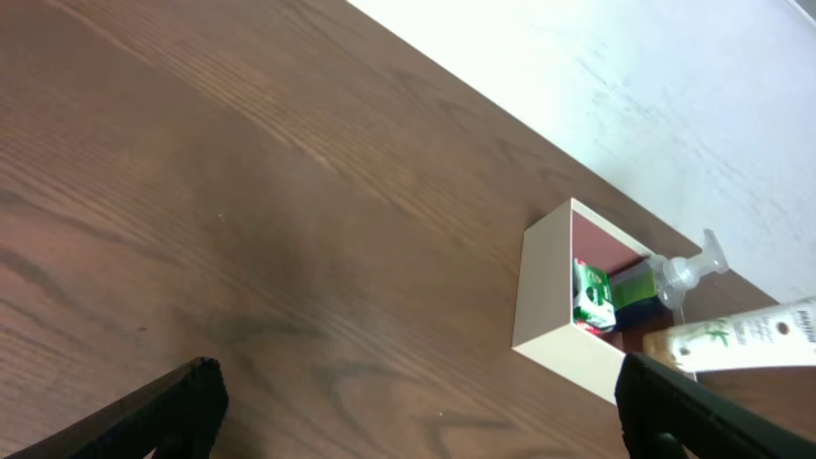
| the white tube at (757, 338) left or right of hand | right |
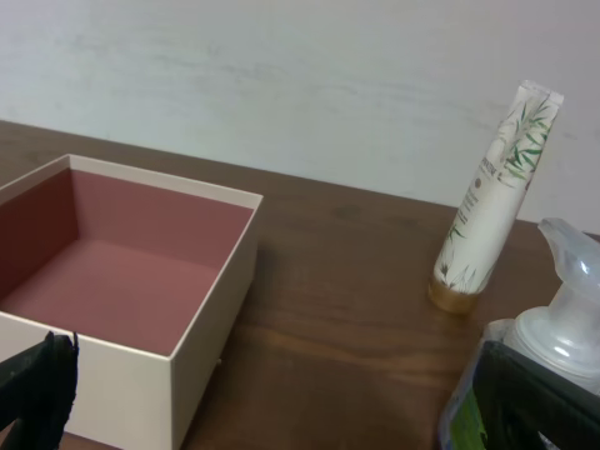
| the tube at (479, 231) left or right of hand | right |
